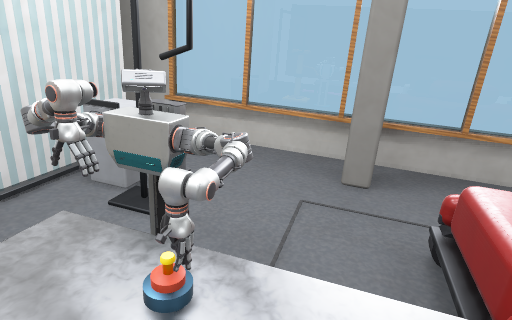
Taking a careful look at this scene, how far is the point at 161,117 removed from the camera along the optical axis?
1.45m

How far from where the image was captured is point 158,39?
5.45m

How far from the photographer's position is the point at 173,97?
5.58 m

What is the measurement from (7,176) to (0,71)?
1058mm

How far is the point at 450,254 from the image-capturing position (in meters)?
2.27

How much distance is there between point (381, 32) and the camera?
3427 mm

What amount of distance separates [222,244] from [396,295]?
4.505 ft

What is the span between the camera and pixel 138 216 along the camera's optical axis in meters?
3.04

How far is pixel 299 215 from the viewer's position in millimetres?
3271

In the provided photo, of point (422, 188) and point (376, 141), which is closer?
point (376, 141)

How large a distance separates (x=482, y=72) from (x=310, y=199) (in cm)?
277.7

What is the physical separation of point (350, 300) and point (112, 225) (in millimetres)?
1035

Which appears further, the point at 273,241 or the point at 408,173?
the point at 408,173

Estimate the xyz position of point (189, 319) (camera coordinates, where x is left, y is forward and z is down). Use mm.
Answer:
(202, 975, 485)

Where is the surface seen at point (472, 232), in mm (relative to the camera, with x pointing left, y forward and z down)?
(-1330, 1970, 445)

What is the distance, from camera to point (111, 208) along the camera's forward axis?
10.312 feet

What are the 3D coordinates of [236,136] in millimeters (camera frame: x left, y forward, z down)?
(66, 1081, -79)

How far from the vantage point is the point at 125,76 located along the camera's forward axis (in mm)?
1347

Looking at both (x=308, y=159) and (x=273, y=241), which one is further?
(x=308, y=159)

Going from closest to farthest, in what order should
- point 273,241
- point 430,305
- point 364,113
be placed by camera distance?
1. point 430,305
2. point 273,241
3. point 364,113

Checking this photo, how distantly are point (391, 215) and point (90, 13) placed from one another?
4.27m

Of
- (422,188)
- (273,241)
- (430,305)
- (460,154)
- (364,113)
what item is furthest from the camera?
(460,154)

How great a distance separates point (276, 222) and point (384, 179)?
6.693ft
